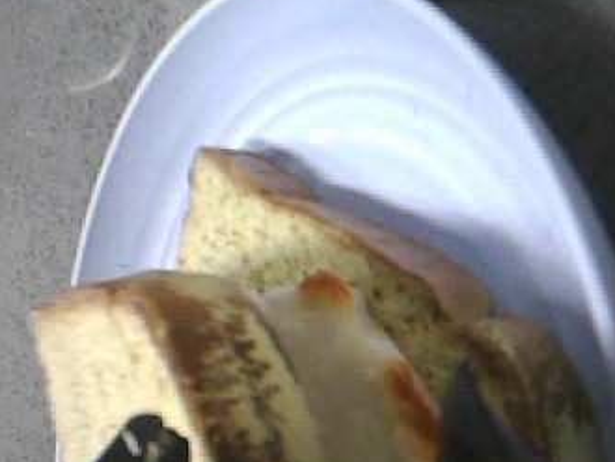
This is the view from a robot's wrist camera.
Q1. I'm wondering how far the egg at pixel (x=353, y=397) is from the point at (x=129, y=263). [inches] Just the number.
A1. 6

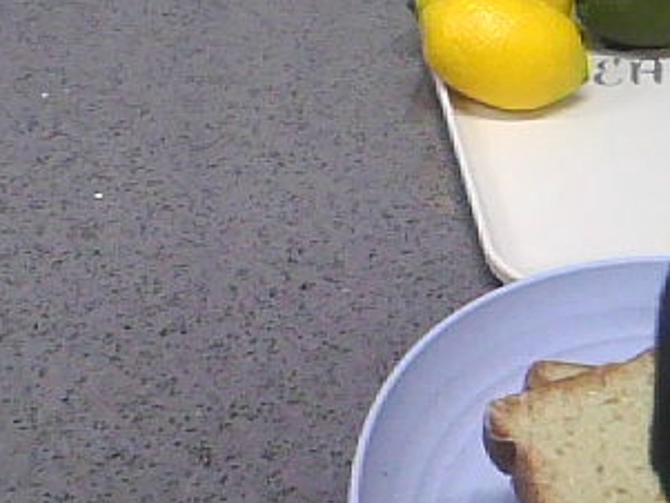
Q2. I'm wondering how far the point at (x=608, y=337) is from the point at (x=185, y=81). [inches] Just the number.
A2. 11

